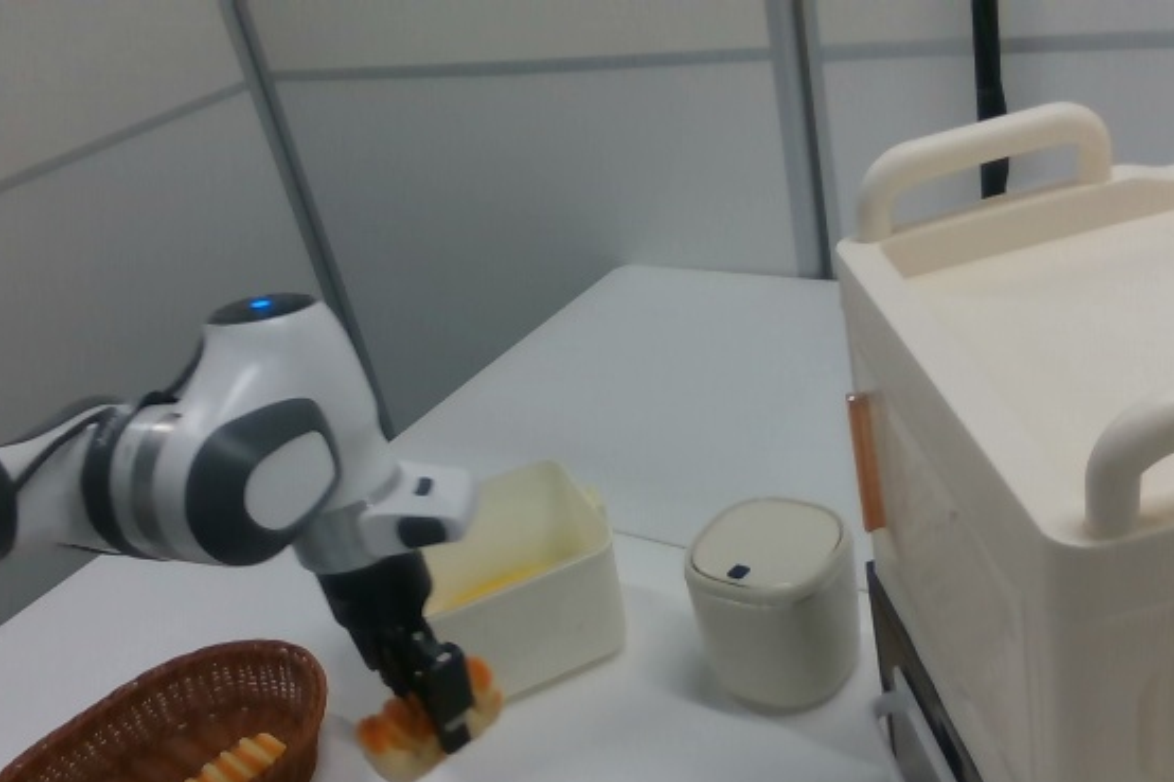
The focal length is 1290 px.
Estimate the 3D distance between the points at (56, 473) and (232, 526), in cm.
12.4
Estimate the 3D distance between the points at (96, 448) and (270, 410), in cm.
10.8
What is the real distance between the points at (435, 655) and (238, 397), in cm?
23.3
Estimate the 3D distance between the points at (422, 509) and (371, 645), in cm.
14.4
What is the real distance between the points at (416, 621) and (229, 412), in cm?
21.7
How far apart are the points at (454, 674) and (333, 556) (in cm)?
12.0
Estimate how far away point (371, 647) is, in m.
0.927
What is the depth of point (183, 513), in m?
0.723
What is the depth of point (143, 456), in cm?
74.0
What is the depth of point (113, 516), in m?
0.758
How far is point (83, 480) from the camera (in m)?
0.765
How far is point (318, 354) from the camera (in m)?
0.783
